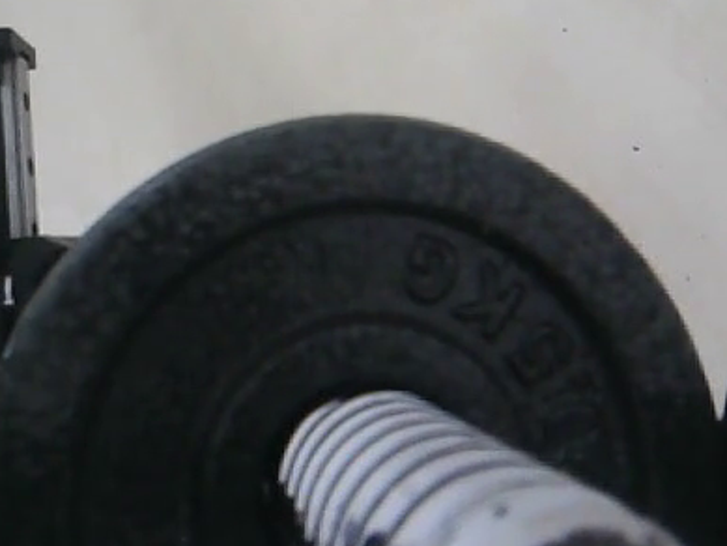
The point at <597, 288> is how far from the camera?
about 10.1 cm
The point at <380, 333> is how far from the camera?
about 9.9 cm
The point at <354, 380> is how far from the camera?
about 9.9 cm
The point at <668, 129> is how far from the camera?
about 25.6 cm
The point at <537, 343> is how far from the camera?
about 10.1 cm
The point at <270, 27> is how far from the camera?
about 39.9 cm
